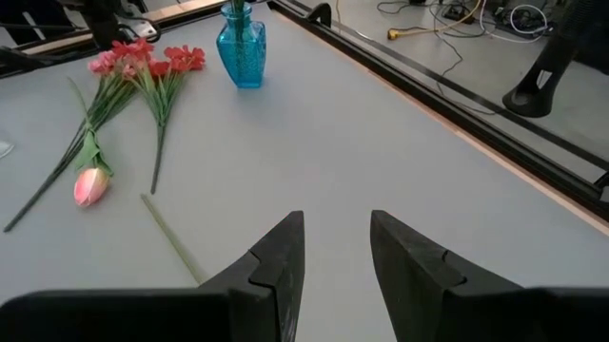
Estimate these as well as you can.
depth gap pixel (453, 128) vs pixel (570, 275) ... 157 mm.
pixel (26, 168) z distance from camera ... 435 mm.
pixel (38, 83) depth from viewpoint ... 577 mm.
